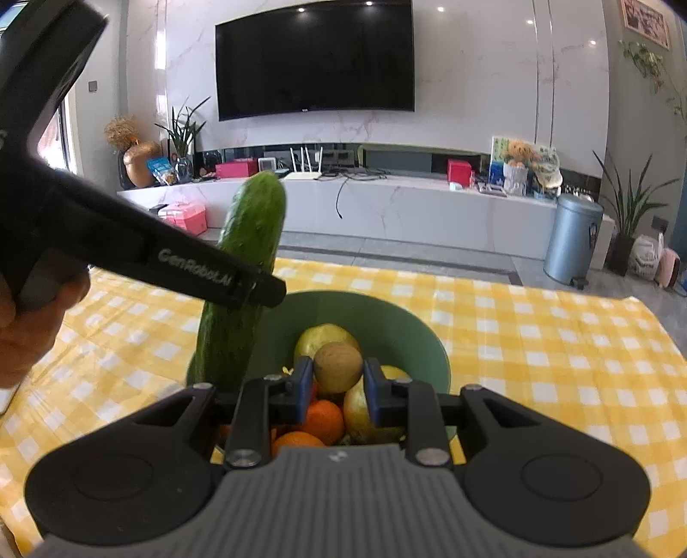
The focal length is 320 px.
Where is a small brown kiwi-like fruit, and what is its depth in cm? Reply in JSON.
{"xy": [337, 363], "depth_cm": 13.7}
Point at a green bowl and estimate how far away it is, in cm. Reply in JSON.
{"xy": [387, 332], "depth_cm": 29.1}
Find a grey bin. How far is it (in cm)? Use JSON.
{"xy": [578, 217], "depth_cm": 111.4}
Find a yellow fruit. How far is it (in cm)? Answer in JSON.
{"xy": [359, 425], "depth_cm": 22.4}
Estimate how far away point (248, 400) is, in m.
0.082
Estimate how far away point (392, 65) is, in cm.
135.7
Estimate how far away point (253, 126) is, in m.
1.813
